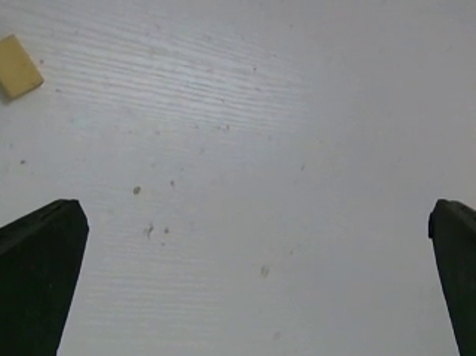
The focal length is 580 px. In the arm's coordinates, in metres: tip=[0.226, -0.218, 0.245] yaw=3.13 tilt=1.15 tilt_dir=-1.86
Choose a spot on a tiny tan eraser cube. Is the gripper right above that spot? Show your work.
Tiny tan eraser cube: at (6, 58)
Spot straight below the gripper: (69, 238)
Error right in the picture ≈ -0.043 m
Error up in the picture ≈ 0.102 m
Picture right, in the arm's axes = (cos(yaw), sin(yaw)) = (cos(3.13), sin(3.13)) = (-1.000, 0.012)
Picture up, in the arm's axes = (-sin(yaw), cos(yaw)) = (-0.012, -1.000)
Move = error right × picture right + error up × picture up = -0.043 × (-1.000, 0.012) + 0.102 × (-0.012, -1.000) = (0.042, -0.103) m
Target = tip + move = (0.226, -0.218) + (0.042, -0.103) = (0.268, -0.321) m
Length of the move = √(0.042² + (-0.103)²) = 0.111 m
Lined up (within 0.02 m)? 0.111 ≥ 0.02, so no
